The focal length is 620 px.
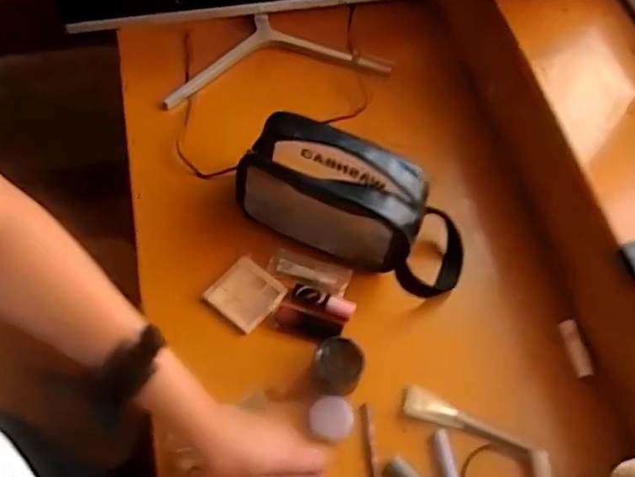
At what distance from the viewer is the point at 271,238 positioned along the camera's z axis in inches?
29.69

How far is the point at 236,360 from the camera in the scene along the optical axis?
28.24 inches

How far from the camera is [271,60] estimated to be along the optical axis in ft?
3.007

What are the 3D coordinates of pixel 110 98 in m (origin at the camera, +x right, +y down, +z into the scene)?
(-0.426, -0.288, 1.276)

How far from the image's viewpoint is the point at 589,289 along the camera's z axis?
2.258ft

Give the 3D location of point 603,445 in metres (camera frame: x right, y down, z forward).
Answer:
(0.295, 0.214, 0.652)

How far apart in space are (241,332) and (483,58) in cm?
47.5

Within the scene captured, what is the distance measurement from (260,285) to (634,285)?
39.2cm

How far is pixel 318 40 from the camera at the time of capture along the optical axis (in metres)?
0.926

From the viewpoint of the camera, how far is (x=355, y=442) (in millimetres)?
641

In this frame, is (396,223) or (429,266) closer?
(396,223)

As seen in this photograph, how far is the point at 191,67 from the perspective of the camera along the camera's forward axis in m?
0.921

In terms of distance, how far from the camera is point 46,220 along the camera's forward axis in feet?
1.435

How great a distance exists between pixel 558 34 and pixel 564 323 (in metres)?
0.377

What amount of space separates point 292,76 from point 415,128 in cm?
19.3

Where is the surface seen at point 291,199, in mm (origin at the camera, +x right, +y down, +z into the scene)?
(-30, -43, 696)

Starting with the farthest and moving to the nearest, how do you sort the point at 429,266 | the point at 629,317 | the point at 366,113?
the point at 366,113
the point at 429,266
the point at 629,317

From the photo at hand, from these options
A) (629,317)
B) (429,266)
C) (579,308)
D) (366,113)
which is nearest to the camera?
(629,317)

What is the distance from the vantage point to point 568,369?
712 millimetres

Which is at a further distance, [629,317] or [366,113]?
[366,113]

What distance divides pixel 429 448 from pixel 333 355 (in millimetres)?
136

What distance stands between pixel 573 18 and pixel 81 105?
93.2 cm

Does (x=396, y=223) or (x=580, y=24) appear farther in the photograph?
(x=580, y=24)
